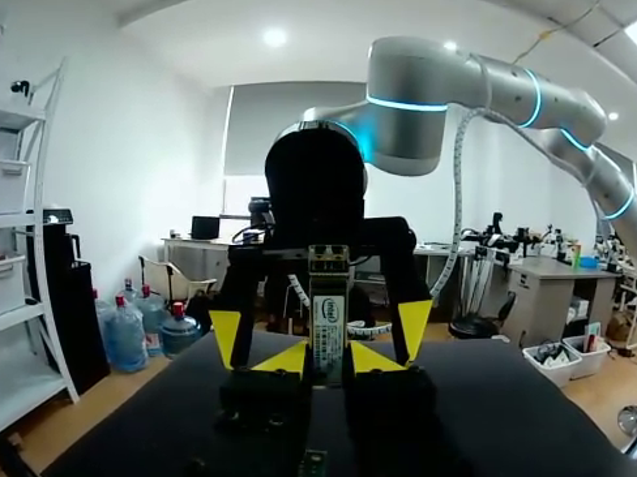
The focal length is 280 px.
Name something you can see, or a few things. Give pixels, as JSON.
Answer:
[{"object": "module", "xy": [328, 263]}]

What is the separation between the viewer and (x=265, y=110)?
289.1 centimetres

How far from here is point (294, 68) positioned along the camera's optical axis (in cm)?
248.7

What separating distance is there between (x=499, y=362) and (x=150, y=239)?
2684 mm

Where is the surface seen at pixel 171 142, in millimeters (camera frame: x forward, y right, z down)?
(2399, -1506, -978)

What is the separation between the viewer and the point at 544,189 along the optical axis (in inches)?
94.14

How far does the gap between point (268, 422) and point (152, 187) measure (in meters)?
2.699

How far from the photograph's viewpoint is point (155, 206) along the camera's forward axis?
2296 millimetres

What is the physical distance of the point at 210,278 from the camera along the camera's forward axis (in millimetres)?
3169

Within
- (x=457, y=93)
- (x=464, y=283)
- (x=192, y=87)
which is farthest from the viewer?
(x=192, y=87)

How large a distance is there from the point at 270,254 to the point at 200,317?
195.2 cm

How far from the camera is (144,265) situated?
1.848m

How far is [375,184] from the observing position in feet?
9.121

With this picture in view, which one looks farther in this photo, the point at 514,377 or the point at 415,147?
the point at 514,377

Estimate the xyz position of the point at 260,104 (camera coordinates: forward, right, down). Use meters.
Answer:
(2.895, -0.688, -1.563)

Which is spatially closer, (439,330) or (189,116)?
(439,330)

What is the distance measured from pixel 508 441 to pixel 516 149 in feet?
10.835

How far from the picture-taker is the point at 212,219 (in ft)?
8.559
